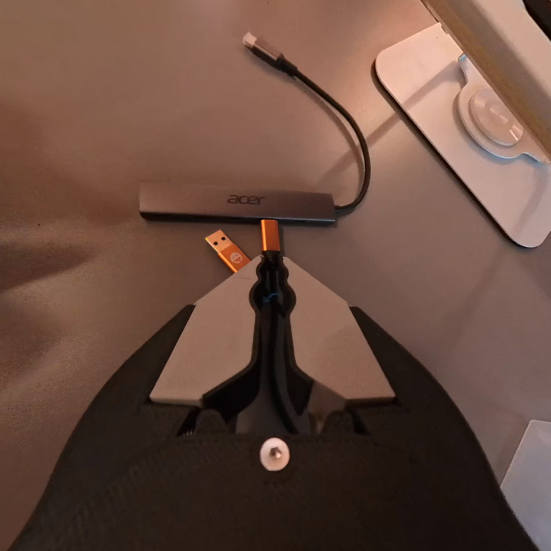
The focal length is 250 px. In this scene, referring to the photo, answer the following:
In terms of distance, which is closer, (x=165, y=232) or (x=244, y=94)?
(x=165, y=232)

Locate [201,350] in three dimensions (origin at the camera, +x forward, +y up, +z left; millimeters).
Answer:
(76, -23, 23)

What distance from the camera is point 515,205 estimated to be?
0.766 feet

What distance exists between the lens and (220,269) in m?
0.152

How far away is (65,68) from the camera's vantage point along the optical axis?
157 millimetres

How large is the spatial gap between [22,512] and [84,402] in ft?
0.149

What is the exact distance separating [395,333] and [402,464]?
13.8cm

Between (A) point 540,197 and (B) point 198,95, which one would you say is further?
(A) point 540,197

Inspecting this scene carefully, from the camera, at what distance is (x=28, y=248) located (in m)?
0.128

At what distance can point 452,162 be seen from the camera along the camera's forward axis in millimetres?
225

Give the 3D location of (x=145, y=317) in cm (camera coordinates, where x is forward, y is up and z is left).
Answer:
(13.5, -2.3, 7.1)

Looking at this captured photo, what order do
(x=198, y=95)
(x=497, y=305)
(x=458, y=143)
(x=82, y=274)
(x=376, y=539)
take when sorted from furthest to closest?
1. (x=458, y=143)
2. (x=497, y=305)
3. (x=198, y=95)
4. (x=82, y=274)
5. (x=376, y=539)

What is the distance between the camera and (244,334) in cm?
8.2

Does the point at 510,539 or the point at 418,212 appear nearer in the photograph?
the point at 510,539

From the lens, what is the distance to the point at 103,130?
0.154 metres

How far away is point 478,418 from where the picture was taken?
0.173 meters

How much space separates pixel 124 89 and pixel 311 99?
0.134m

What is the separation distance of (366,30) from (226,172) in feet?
0.704

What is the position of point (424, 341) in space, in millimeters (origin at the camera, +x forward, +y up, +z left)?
(178, -47, -106)

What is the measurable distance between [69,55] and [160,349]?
0.203 meters

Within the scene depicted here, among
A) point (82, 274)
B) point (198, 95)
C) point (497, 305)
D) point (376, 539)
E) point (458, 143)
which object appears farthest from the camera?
point (458, 143)

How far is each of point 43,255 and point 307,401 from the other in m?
0.149

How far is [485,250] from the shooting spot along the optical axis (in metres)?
0.216
